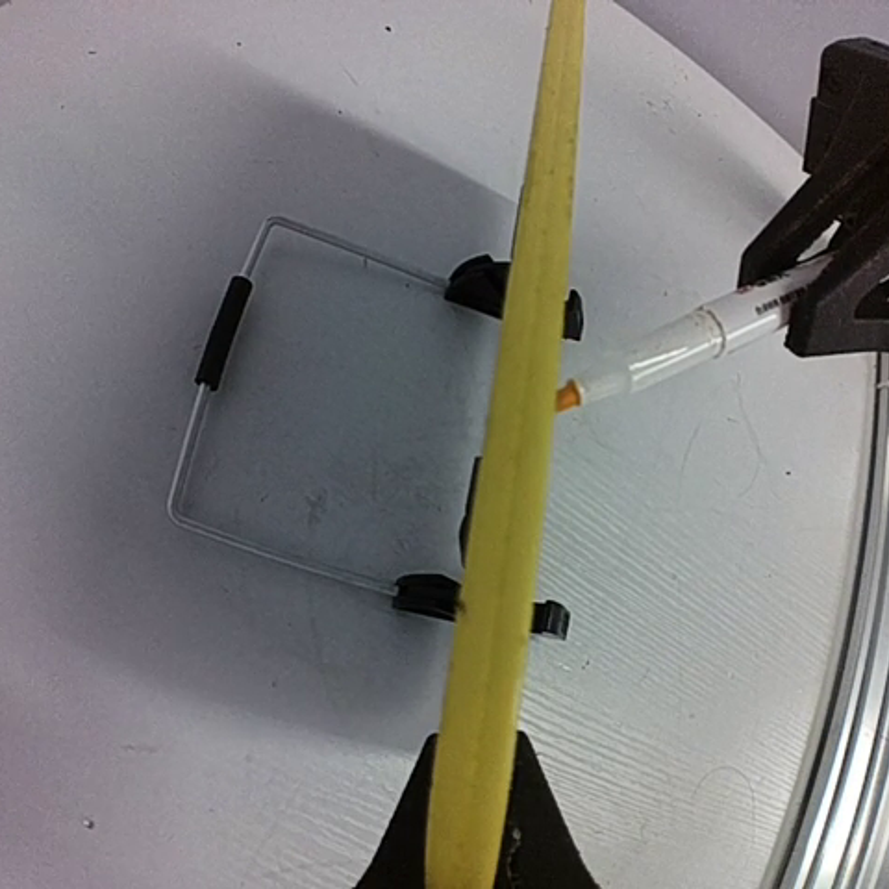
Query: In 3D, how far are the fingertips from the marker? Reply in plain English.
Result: The marker lies roughly 8.6 cm from the fingertips.
